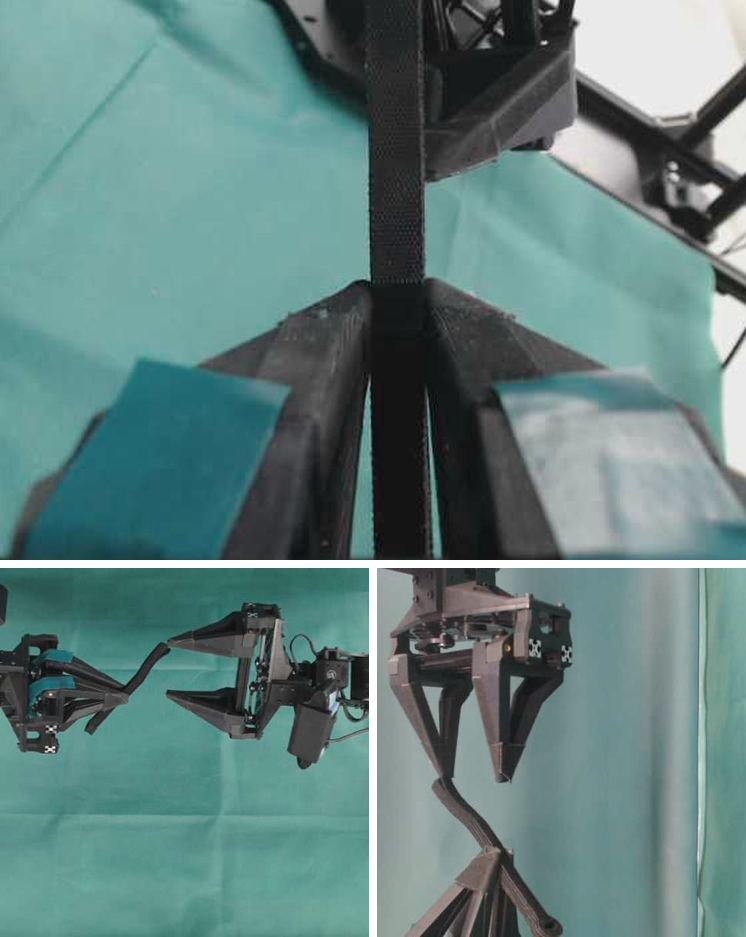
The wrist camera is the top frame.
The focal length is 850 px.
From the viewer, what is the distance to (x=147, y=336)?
0.443 m

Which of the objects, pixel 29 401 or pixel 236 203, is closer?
pixel 29 401

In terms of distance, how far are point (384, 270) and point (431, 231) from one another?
0.456m

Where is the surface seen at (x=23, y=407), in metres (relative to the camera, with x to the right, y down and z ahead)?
(-0.157, 0.057, 0.392)

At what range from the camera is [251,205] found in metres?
0.530

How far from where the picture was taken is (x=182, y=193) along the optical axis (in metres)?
0.510

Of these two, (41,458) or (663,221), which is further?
(663,221)

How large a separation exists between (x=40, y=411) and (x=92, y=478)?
347 millimetres

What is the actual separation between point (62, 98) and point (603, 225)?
41.7 centimetres

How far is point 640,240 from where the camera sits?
2.309 feet

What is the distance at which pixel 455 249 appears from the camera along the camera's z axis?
23.48 inches

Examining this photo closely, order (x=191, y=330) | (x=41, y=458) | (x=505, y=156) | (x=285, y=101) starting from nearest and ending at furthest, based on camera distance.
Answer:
(x=41, y=458) → (x=191, y=330) → (x=285, y=101) → (x=505, y=156)

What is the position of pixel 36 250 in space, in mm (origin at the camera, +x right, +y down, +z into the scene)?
(-170, -15, 440)

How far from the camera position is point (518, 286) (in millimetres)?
610

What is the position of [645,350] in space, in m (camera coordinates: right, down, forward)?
(0.201, 0.051, 0.636)

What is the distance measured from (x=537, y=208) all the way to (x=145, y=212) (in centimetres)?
31.4

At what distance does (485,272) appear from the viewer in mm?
600

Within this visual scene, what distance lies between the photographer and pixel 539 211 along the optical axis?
668 mm

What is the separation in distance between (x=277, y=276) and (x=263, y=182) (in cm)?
7.3

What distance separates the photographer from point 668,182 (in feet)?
2.665

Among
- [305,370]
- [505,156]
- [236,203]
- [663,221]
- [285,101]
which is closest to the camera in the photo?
[305,370]

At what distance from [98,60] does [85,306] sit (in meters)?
0.184
